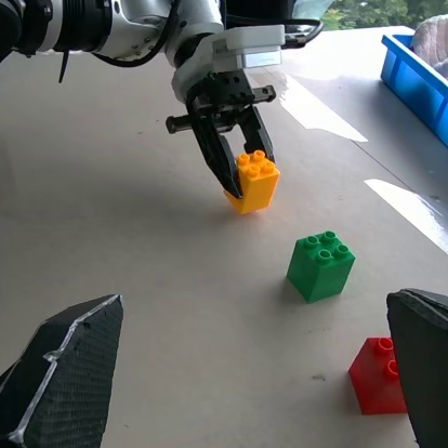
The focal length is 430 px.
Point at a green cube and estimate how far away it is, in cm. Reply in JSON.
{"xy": [320, 264], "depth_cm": 29.2}
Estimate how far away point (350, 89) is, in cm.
58.0
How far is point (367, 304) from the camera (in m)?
0.31
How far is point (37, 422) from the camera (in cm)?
6.1
